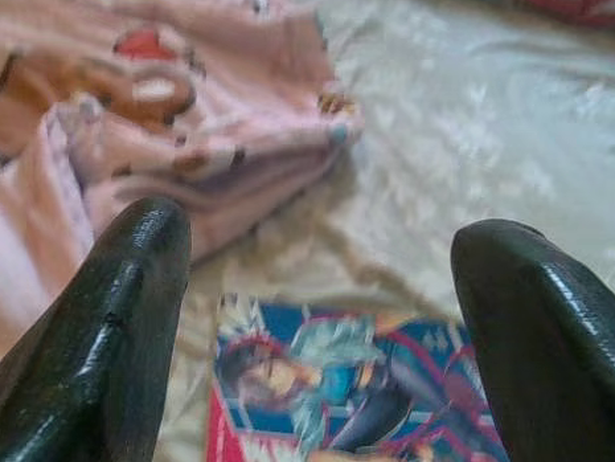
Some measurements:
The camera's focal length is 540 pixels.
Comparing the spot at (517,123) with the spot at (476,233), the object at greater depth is the spot at (517,123).
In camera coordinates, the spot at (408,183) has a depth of 56 cm.
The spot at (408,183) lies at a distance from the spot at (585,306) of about 50 cm.
